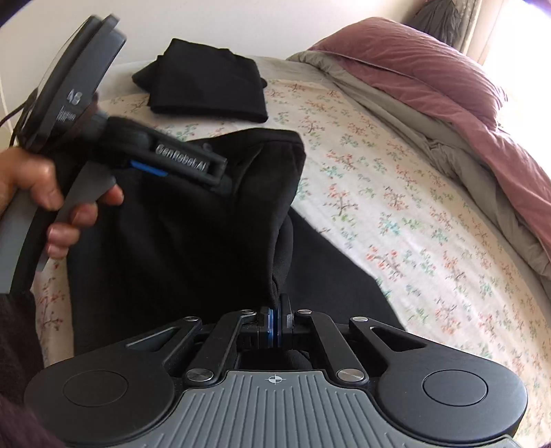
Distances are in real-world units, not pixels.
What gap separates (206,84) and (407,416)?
51.7 centimetres

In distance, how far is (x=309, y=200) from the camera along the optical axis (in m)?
0.34

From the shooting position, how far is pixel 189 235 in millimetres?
227

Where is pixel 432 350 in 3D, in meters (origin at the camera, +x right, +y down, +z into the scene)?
(0.046, 0.033, 0.061)

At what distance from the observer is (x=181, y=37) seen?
96.9 centimetres

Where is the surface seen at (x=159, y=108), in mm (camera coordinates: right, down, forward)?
(-196, -215, 354)

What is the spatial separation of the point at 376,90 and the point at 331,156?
42.0cm

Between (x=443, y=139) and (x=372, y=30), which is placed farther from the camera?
(x=372, y=30)

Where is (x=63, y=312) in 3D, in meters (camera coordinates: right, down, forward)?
(-0.196, 0.067, 0.168)

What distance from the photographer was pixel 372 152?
0.47 m

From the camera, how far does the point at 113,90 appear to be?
0.41 metres

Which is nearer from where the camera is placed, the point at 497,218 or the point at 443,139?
the point at 497,218

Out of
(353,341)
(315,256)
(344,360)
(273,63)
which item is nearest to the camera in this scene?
(344,360)

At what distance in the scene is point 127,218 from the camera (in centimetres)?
22.4

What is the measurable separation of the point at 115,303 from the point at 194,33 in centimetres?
144.8

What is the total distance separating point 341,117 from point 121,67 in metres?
0.59

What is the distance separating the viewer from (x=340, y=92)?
68.3cm

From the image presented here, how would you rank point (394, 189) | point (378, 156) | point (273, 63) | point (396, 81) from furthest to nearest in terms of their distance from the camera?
point (273, 63)
point (396, 81)
point (378, 156)
point (394, 189)

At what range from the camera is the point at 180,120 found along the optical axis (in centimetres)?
39.4

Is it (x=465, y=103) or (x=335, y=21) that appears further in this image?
(x=335, y=21)

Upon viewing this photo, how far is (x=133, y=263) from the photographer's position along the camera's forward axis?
6.57 inches

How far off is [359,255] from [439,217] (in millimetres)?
225

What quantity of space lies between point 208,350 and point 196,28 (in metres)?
1.51
